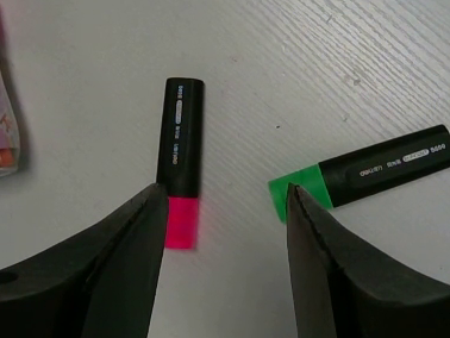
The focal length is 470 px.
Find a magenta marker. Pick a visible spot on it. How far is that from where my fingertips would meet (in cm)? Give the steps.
Where the fingertips would meet: pixel (225, 197), depth ≈ 14.9 cm
Magenta marker: pixel (180, 156), depth ≈ 28.3 cm
Ahead = object depth - fingertip depth = 28.3 - 14.9 = 13.4 cm
Right of the fingertips ≈ -3.3 cm
Down from the fingertips ≈ -1.0 cm
Straight-line distance = √(ahead² + right² + down²) = √(13.4² + (-3.3)² + (-1.0)²) = 13.8 cm
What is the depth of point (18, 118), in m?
0.324
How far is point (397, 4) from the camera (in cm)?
26.9
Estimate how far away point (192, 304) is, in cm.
29.7
